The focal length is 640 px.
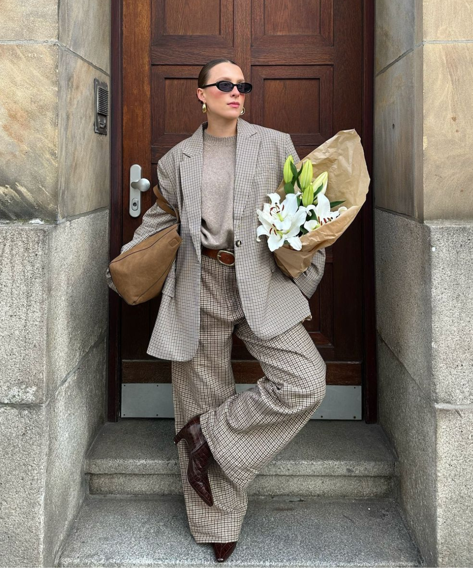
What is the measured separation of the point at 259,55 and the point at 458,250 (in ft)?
5.27

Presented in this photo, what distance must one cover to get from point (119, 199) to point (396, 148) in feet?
4.81

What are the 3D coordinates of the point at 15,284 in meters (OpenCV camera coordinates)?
(-0.83, 0.00, 2.43)

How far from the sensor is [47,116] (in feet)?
8.14

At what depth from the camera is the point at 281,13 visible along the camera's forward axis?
3.38m

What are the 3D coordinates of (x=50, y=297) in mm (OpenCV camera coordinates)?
(-717, 54, 2482)

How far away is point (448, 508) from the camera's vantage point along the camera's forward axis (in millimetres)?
2469

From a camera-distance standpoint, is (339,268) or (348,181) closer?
(348,181)

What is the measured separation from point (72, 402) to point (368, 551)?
1.41 m

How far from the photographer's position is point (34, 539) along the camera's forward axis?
2.48 m

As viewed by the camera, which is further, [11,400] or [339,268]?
[339,268]

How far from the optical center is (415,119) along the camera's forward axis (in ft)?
8.56

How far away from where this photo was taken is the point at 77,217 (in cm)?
285

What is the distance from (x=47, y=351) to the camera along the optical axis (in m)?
2.46

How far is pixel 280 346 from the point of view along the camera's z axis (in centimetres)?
263

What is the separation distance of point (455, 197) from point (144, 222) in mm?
1290

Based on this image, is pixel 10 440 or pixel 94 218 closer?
pixel 10 440

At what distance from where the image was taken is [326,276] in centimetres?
350

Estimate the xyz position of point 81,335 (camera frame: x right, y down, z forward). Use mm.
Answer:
(-707, 234, 2939)

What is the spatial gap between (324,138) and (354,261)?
0.68m

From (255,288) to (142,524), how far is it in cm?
122
